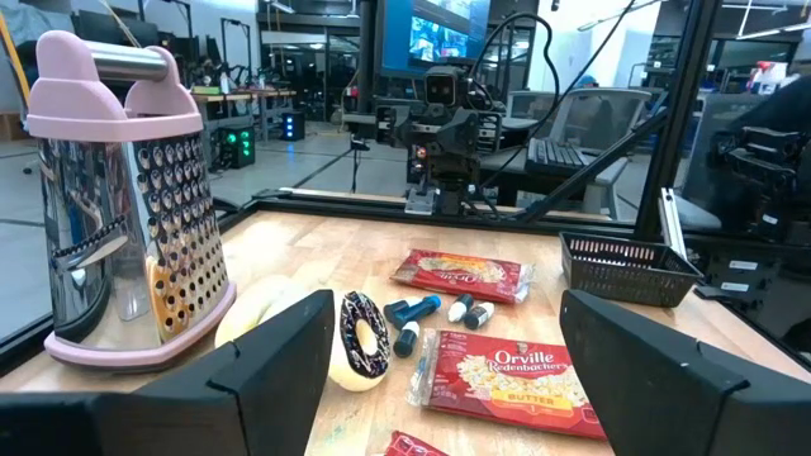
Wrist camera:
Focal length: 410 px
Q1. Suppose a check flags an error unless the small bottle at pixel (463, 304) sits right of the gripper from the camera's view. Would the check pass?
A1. yes

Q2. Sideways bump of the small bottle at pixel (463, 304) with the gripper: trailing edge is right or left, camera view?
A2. left

